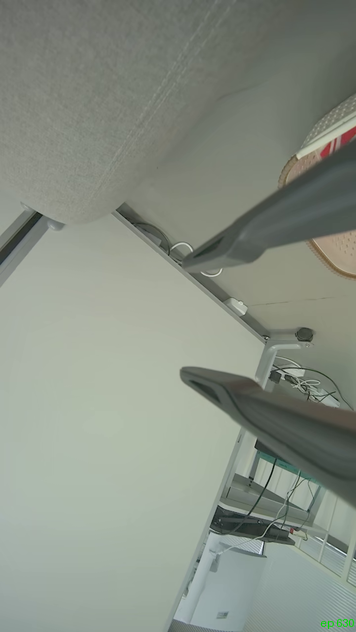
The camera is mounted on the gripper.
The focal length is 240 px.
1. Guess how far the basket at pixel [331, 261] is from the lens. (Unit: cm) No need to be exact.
46 cm
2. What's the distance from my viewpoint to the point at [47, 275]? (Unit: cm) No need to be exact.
63 cm
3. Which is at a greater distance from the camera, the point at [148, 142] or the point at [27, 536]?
the point at [27, 536]
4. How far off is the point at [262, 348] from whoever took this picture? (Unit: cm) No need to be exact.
108 cm
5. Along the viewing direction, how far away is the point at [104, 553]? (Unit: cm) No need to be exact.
65 cm
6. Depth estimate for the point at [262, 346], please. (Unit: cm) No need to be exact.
109 cm
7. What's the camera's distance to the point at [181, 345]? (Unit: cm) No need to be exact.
85 cm
